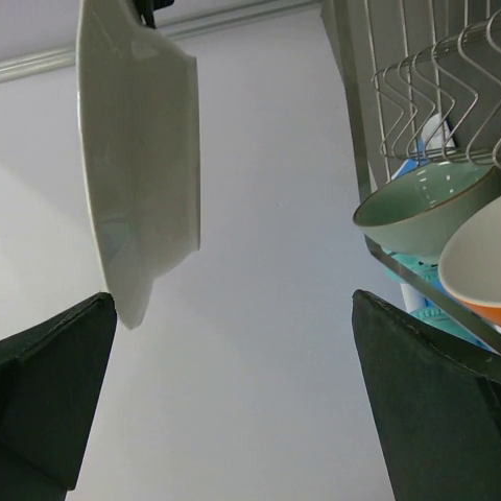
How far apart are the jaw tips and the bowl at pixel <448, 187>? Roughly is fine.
0.30 m.
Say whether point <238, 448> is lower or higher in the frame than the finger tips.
Lower.
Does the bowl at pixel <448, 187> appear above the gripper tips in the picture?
Yes.
